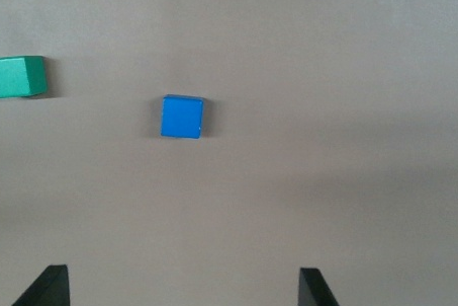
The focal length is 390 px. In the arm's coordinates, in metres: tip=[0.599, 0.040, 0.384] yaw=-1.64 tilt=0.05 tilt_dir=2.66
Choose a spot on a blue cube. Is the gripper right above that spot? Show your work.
Blue cube: at (183, 115)
Going straight down, the gripper lands at: (209, 132)
Error right in the image ~ -0.031 m
Error up in the image ~ 0.031 m
Image right, in the arm's axes = (cos(yaw), sin(yaw)) = (cos(-1.64), sin(-1.64)) = (-0.069, -0.998)
Image up, in the arm's axes = (-sin(yaw), cos(yaw)) = (0.998, -0.069)
Move = error right * image right + error up * image up = -0.031 * (-0.069, -0.998) + 0.031 * (0.998, -0.069) = (0.033, 0.029) m
Goal = tip + move = (0.599, 0.040) + (0.033, 0.029) = (0.632, 0.069) m
Length of the move = sqrt(0.033**2 + 0.029**2) = 0.044 m
Lined up (within 0.02 m)? 0.044 >= 0.02, so no
